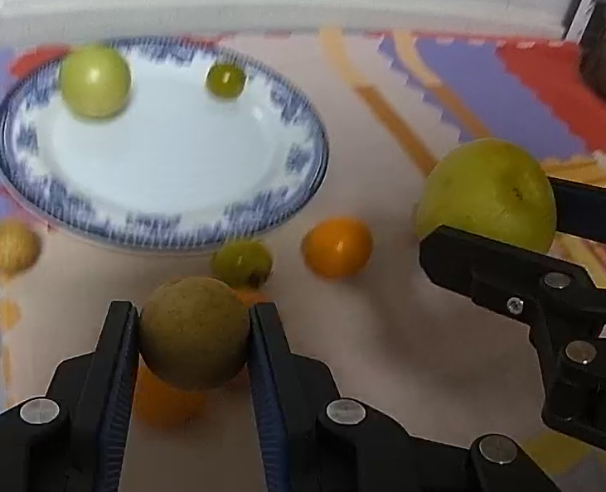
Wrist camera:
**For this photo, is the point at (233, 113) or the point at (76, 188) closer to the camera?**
the point at (76, 188)

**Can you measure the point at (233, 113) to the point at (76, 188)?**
13.2 centimeters

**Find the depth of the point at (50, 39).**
34.7 centimeters

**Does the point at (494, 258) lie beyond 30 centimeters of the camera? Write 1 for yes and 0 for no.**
0

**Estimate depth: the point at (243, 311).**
11.5 centimeters

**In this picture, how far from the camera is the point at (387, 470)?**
6.9 centimeters

